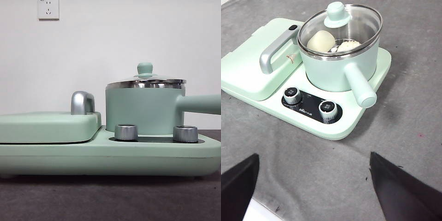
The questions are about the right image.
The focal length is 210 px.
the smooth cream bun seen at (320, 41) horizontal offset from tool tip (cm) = right: 1.3
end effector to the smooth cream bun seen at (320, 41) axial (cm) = 33.7
